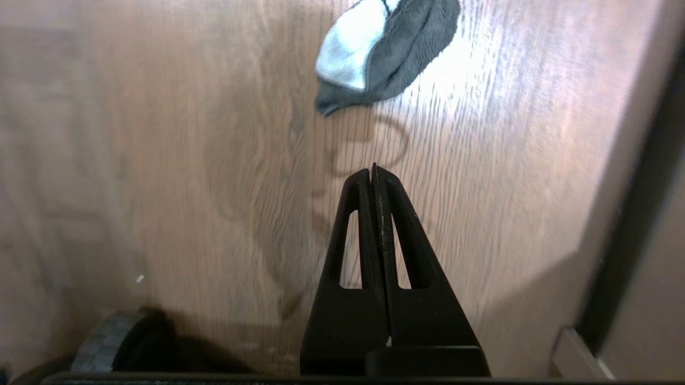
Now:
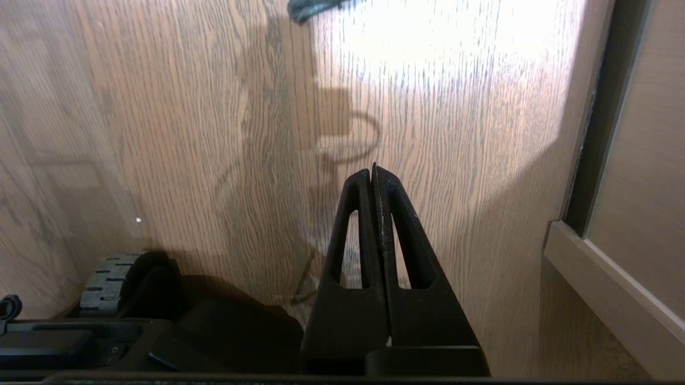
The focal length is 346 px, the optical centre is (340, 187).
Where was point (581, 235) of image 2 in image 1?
[595, 354]
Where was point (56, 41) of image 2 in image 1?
[82, 105]
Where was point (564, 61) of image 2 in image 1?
[592, 177]
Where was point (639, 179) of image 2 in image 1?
[665, 322]
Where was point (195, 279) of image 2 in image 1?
[190, 340]
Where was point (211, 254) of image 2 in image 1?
[210, 318]
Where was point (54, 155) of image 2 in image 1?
[65, 209]
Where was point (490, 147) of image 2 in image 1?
[507, 250]
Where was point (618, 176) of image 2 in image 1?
[641, 309]
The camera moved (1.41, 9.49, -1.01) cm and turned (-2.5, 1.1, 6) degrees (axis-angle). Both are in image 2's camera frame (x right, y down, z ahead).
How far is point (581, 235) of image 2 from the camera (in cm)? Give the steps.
Same point in image 1: (595, 354)
Lens distortion: too large to triangulate
Depth: about 44.3 cm
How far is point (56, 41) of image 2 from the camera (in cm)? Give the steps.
Same point in image 1: (82, 105)
Lens distortion: small
With the camera's turn undone = (82, 105) rotated by (2.5, -1.1, -6) degrees = (61, 116)
Shift in y = 116 - 41 = 75 px
Pixels from centre = 116 - 187 = -71 px
Depth = (focal length * move down - pixels from centre * move ahead) / shift = (346 * 9.49 - (-71) * (-1.01)) / 75 = (3283.54 - 71.71) / 75 = 3211.83 / 75 = 42.8 cm
